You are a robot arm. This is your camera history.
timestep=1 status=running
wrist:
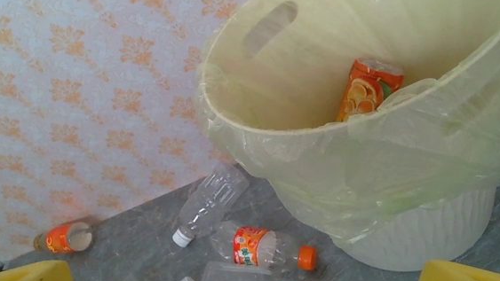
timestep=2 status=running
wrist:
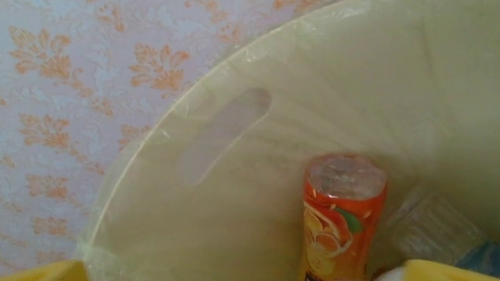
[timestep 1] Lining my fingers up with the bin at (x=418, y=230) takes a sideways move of 15.7 centimeters right.
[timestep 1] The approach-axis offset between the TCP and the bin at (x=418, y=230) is 17.8 centimeters.
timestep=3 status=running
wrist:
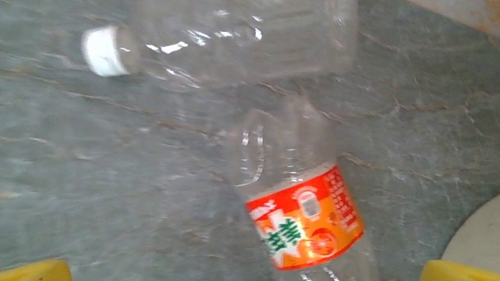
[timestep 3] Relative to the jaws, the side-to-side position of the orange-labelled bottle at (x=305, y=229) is 3.0 centimeters right.
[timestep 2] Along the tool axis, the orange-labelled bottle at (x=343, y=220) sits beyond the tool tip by 13.8 centimeters.
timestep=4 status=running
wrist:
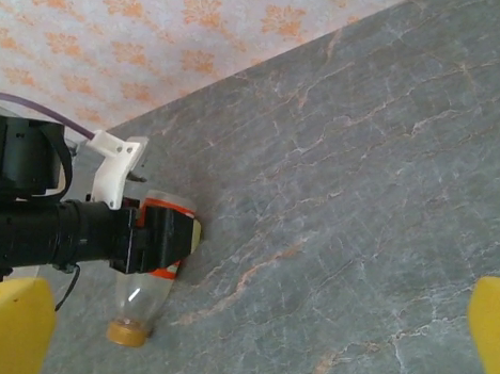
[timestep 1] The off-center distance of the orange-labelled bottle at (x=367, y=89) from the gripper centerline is 14.8 centimeters right.
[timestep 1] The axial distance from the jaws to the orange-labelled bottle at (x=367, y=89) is 33.6 centimeters.
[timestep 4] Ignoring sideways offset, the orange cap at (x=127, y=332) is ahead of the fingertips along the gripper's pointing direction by 23.3 centimeters.
